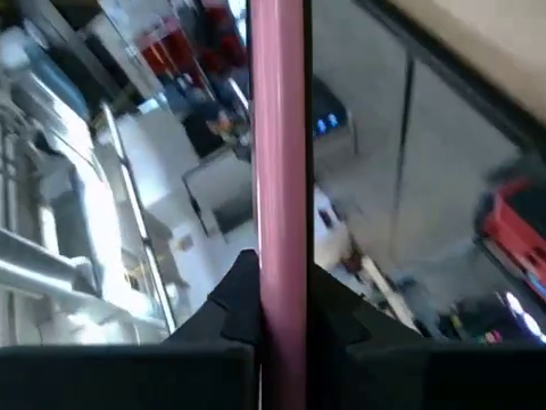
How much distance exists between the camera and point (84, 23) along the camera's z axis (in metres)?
3.594

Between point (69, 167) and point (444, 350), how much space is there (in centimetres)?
415.7

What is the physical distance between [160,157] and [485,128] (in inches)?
164.36

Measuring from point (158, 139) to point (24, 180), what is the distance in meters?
1.485

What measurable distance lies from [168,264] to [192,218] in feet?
1.881

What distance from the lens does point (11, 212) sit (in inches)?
121.91

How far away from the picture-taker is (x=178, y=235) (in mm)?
4028

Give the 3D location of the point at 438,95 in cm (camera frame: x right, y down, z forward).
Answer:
(17.6, -11.7, 41.0)

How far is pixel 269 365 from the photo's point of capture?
6.8 centimetres

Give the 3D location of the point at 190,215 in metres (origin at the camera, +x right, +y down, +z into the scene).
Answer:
(-0.924, 0.122, 4.051)

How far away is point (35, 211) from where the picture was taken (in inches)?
132.50

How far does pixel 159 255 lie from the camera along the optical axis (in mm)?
3991

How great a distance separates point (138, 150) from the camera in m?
4.286

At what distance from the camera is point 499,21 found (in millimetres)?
296

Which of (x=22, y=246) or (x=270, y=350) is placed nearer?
(x=270, y=350)

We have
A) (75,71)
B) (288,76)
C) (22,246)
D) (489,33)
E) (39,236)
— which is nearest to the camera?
(288,76)

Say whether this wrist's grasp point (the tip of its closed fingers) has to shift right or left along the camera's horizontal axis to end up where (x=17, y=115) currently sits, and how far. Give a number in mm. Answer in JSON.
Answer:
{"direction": "left", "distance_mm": 2566}

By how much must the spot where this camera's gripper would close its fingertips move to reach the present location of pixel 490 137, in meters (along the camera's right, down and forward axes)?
(0.204, -0.084, 0.255)

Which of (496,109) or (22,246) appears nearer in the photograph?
(496,109)

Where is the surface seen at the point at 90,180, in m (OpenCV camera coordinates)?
(-1.984, -0.265, 3.850)

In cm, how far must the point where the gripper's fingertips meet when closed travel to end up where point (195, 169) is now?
409.7

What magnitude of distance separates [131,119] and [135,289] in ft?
6.754

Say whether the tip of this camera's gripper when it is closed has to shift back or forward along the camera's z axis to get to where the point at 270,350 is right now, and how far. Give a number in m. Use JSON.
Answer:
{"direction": "back", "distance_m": 0.042}

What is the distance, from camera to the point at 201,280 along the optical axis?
154.13 inches

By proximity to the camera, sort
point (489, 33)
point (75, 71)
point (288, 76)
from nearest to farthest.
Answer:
point (288, 76)
point (489, 33)
point (75, 71)

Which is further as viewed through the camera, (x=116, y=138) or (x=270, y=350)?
(x=116, y=138)

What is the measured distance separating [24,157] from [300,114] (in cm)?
424.1
